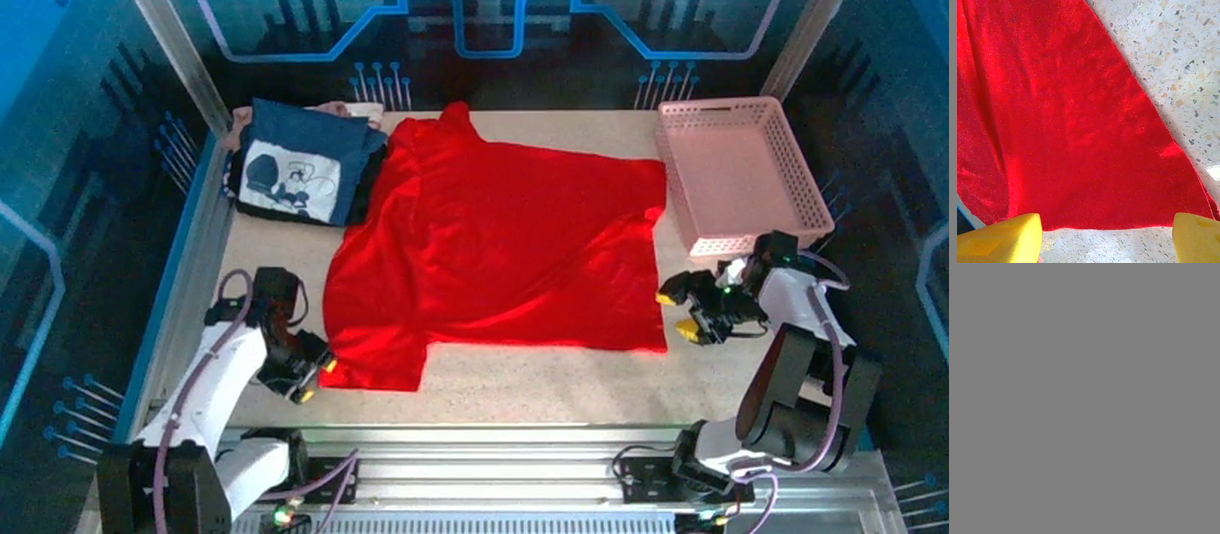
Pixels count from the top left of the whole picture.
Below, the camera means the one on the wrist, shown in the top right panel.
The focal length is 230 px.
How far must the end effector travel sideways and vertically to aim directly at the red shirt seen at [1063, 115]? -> About 3.3cm to the left and 1.1cm up.
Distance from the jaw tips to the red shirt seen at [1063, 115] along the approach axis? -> I'd say 9.9cm.
